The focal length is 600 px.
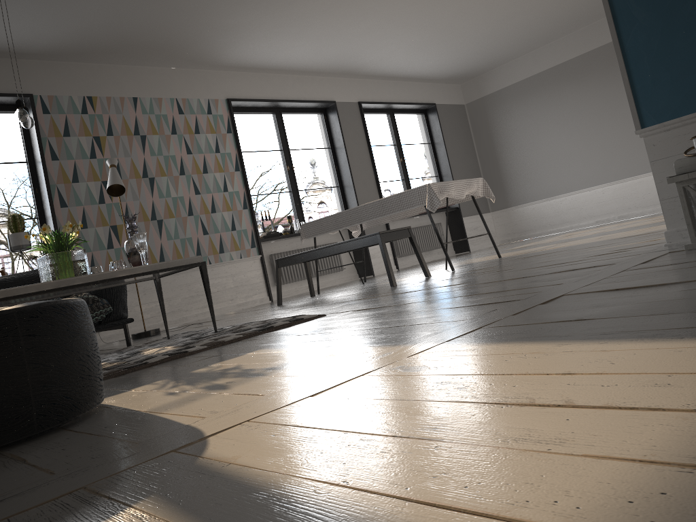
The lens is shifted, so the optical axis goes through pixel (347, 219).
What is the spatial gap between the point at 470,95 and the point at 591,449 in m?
10.7

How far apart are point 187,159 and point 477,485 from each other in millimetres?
6845

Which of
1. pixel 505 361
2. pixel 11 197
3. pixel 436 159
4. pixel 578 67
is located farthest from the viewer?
pixel 11 197

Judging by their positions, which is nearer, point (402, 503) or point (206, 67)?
point (402, 503)

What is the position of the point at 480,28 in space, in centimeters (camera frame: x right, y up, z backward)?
(182, 262, -824)

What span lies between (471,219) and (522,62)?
2758 millimetres

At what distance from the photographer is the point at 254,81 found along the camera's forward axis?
7.97 meters

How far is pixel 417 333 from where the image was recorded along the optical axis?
1893 mm

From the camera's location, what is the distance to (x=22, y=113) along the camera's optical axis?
11.3 ft

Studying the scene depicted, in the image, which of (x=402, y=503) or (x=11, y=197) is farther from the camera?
(x=11, y=197)

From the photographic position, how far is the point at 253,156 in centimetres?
4538

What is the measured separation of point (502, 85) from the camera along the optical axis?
10.4 metres

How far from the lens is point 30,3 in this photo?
16.8 feet

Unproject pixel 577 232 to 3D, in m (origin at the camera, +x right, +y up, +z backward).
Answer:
(3.15, -0.17, -8.26)

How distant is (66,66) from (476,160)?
6947 millimetres

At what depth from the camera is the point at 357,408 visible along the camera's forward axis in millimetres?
1101

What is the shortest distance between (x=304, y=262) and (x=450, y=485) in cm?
561

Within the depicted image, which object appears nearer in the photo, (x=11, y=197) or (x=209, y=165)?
(x=209, y=165)

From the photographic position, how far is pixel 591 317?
148cm

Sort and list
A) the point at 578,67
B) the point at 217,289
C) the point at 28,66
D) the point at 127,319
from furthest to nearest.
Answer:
the point at 578,67 → the point at 217,289 → the point at 28,66 → the point at 127,319

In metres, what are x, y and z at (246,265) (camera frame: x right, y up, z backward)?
(-1.24, -0.55, -7.33)

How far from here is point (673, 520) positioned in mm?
490

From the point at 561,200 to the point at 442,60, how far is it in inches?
117
